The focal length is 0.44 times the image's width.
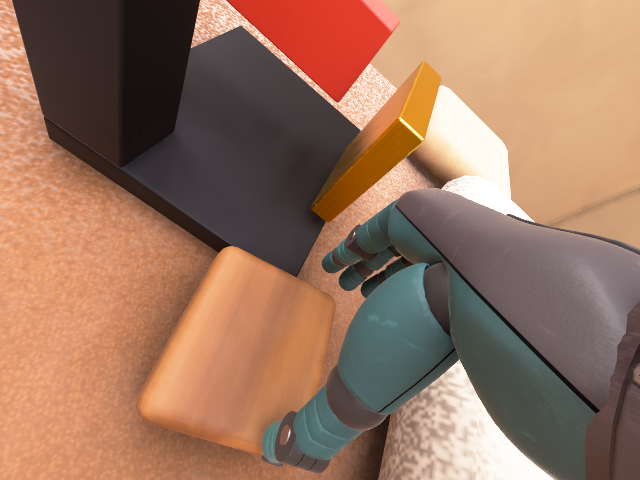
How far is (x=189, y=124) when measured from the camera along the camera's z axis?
0.220m

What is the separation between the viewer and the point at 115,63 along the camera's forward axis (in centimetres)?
12.4

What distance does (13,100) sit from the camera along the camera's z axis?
18.4 centimetres

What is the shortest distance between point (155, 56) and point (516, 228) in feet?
0.543

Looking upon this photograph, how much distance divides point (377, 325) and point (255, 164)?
0.619ft

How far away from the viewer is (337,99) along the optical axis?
0.221 meters

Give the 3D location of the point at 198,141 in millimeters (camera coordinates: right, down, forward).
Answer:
(-90, -73, 218)

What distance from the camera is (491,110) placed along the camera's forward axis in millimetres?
1819

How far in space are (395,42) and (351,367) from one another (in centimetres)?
210.3

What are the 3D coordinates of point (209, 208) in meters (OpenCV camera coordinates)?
(-0.075, -0.021, 0.200)

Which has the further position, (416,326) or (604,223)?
(604,223)

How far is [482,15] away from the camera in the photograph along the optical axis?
1.532m

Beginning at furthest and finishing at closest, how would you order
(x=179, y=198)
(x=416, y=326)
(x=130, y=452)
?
(x=179, y=198), (x=130, y=452), (x=416, y=326)

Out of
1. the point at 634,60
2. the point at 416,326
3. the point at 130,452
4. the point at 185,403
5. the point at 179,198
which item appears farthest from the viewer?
the point at 634,60

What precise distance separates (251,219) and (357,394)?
0.152 meters

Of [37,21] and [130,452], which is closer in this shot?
[37,21]

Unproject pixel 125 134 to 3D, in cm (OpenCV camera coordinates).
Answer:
(-10.5, -5.7, 16.0)

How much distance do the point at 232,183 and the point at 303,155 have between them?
0.081m

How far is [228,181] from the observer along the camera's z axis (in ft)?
0.711

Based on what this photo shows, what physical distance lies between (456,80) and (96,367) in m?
2.137

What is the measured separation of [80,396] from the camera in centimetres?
14.4

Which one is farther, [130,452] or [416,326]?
[130,452]

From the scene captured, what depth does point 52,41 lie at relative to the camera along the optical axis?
128 millimetres
